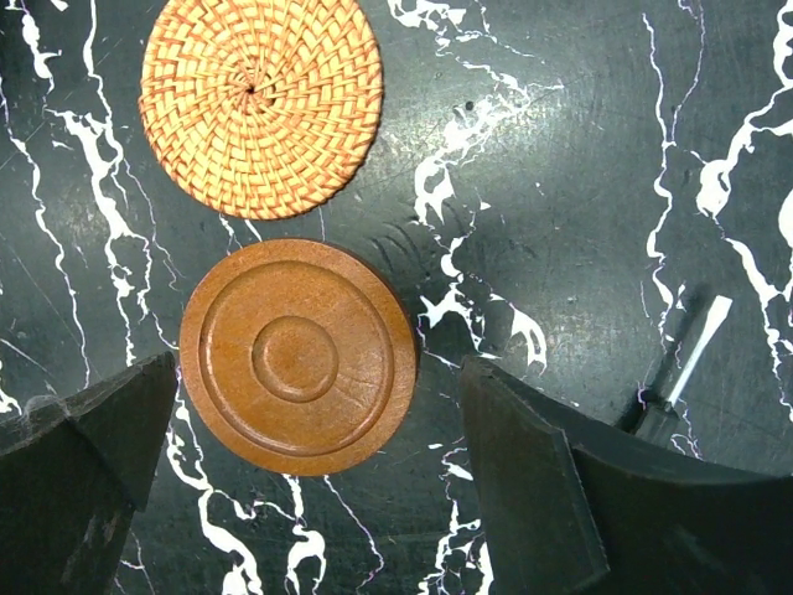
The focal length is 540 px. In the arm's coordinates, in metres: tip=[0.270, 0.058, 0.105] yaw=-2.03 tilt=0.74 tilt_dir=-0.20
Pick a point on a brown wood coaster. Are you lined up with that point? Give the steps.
Brown wood coaster: pixel (297, 347)
Going straight down, the gripper lands at: (365, 312)
Error right in the picture ≈ -0.031 m
Error up in the picture ≈ -0.016 m
Picture right, in the arm's axes = (cos(yaw), sin(yaw)) = (cos(-2.03), sin(-2.03)) = (-0.443, -0.896)
Picture up, in the arm's axes = (-sin(yaw), cos(yaw)) = (0.896, -0.443)
Move = error right · picture right + error up · picture up = -0.031 · (-0.443, -0.896) + (-0.016) · (0.896, -0.443) = (-0.001, 0.035) m
Target = tip + move = (0.270, 0.058) + (-0.001, 0.035) = (0.269, 0.093) m
Length of the move = √((-0.001)² + 0.035²) = 0.035 m
Lined up (within 0.02 m)? 0.035 ≥ 0.02, so no
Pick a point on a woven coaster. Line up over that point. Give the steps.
Woven coaster: pixel (260, 99)
Going straight down, the gripper lands at: (365, 312)
Error right in the picture ≈ -0.045 m
Error up in the picture ≈ 0.091 m
Picture right, in the arm's axes = (cos(yaw), sin(yaw)) = (cos(-2.03), sin(-2.03)) = (-0.443, -0.896)
Picture up, in the arm's axes = (-sin(yaw), cos(yaw)) = (0.896, -0.443)
Move = error right · picture right + error up · picture up = -0.045 · (-0.443, -0.896) + 0.091 · (0.896, -0.443) = (0.101, 0.000) m
Target = tip + move = (0.270, 0.058) + (0.101, 0.000) = (0.371, 0.058) m
Length of the move = √(0.101² + 0.000²) = 0.101 m
Lined up before moving (within 0.02 m)? 0.101 ≥ 0.02, so no
